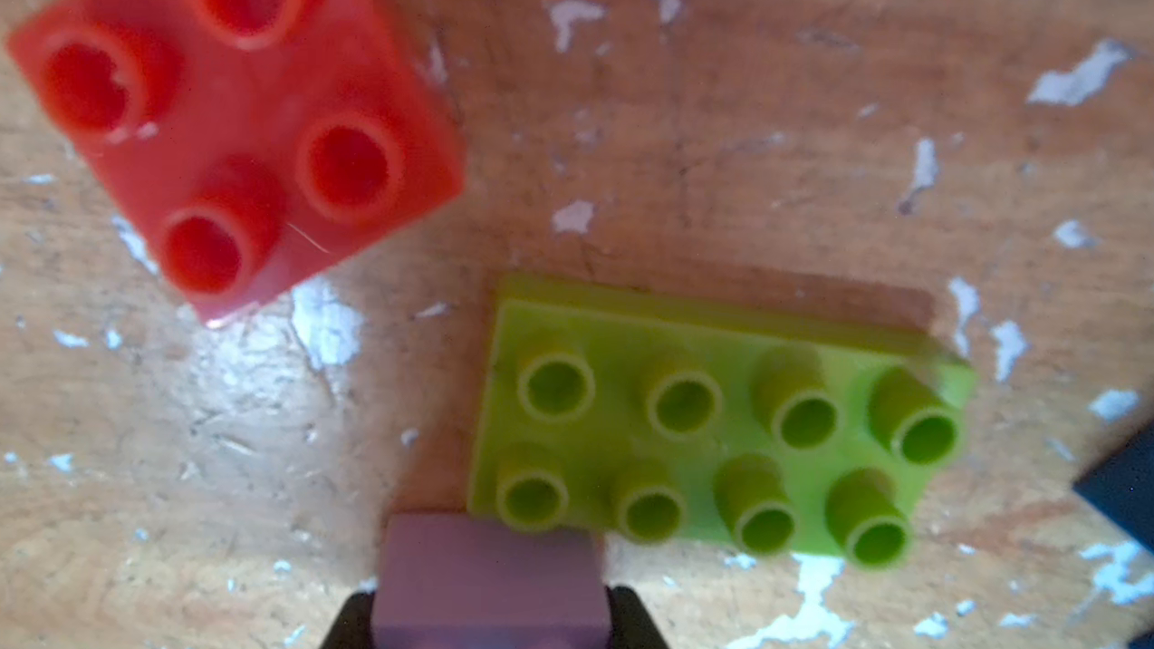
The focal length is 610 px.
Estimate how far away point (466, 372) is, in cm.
9.0
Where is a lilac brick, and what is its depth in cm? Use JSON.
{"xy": [485, 563], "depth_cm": 8.8}
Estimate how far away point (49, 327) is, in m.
0.086
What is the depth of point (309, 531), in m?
0.100
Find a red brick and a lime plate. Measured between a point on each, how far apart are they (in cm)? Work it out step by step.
Red brick: at (231, 83), depth ≈ 5.5 cm
Lime plate: at (715, 425), depth ≈ 8.2 cm
Difference in the image plane ≈ 6.4 cm
Depth difference = 8.2 − 5.5 = 2.7 cm
Distance = √(difference in the image plane² + depth difference²) = √(6.4² + 2.7²) = 6.9 cm
